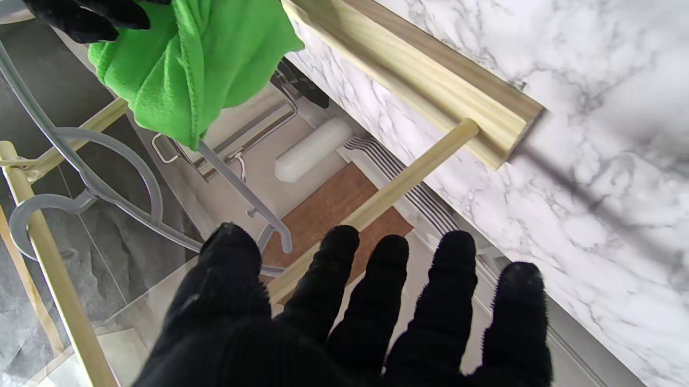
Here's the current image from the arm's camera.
Measured from the camera, pixel (445, 96) is nine inches away.
Measured from the camera, pixel (446, 177) is fifteen inches away.
The camera sees pixel (551, 124) at a depth of seven inches.
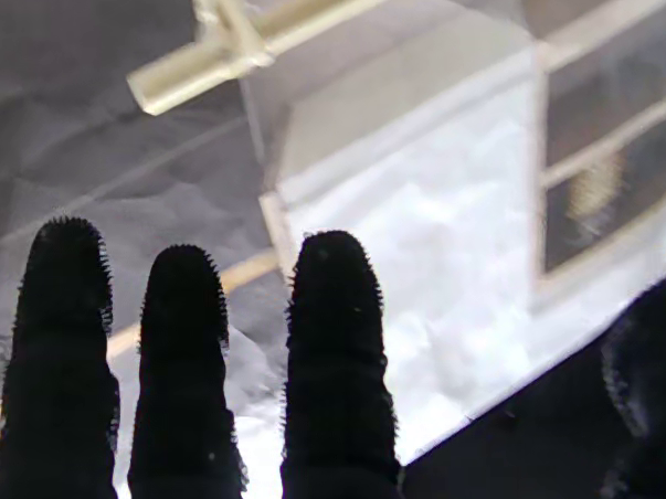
Measured from the camera, pixel (622, 22) is twenty-eight inches away.
Measured from the camera, pixel (418, 204) is twenty-six inches away.
The camera sees pixel (241, 95) at a depth of twenty inches.
